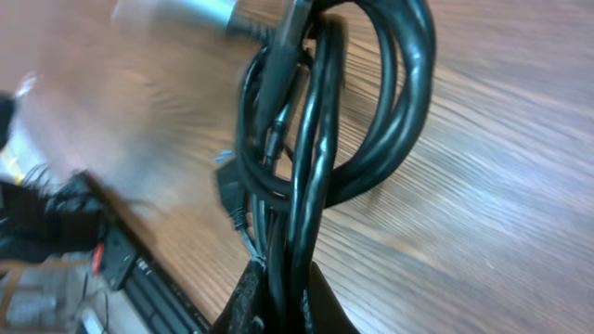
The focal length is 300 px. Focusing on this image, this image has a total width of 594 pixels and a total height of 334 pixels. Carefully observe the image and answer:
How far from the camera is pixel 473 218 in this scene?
0.824ft

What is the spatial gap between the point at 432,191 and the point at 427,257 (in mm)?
58

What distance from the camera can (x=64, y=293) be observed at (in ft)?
5.761

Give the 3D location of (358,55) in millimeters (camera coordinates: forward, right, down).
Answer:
(332, 71, -122)

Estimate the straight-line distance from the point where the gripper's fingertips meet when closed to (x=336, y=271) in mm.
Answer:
216

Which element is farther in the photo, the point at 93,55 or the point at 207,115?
the point at 93,55

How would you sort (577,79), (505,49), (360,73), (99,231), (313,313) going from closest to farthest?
(313,313)
(577,79)
(505,49)
(360,73)
(99,231)

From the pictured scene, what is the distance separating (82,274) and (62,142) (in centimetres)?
150.5

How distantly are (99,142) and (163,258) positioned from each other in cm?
27.6

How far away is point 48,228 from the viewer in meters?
0.356

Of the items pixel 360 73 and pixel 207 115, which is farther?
pixel 207 115

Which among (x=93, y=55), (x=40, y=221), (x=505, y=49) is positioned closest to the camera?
(x=505, y=49)

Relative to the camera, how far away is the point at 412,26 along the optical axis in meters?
0.071

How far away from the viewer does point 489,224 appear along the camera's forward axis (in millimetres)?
245

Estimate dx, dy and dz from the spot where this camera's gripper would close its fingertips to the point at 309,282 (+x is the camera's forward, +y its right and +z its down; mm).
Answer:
(-19, 4, -5)

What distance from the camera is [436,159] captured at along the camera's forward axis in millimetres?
274

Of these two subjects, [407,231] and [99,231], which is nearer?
[407,231]

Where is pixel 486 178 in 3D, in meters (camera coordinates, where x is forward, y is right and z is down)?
(0.253, 0.162, 0.011)

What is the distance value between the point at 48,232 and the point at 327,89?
0.417 meters

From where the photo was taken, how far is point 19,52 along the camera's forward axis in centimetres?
70.0

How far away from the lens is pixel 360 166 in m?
0.081

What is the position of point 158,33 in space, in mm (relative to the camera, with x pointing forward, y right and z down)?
(523, -238, -230)

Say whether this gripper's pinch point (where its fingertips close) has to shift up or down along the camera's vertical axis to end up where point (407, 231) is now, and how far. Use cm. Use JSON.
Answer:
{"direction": "down", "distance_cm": 2.5}

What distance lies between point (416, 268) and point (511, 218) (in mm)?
86

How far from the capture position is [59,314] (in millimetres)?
1729

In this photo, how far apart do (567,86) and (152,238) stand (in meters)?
0.488

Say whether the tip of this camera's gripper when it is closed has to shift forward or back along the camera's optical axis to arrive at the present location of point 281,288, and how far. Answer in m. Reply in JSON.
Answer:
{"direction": "back", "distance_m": 0.019}
